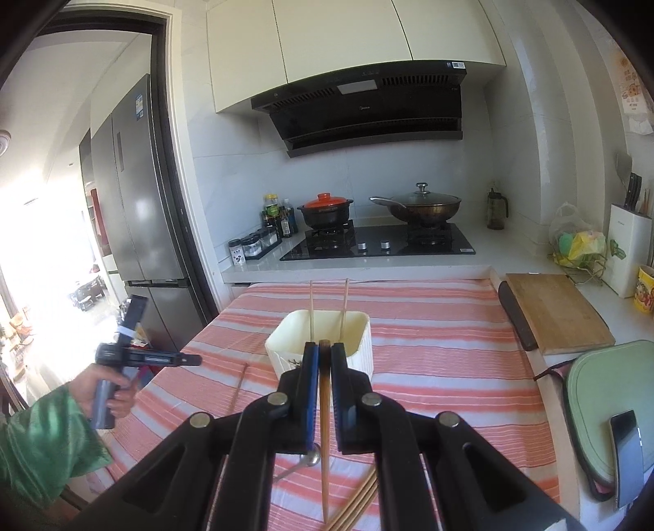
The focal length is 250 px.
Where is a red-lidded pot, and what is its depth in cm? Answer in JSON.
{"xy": [323, 213], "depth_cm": 102.1}
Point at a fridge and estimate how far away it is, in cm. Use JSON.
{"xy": [146, 244], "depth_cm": 105.1}
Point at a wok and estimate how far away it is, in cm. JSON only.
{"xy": [425, 209], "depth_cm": 82.6}
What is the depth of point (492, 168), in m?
0.953
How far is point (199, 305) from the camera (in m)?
1.063
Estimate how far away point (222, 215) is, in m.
1.015
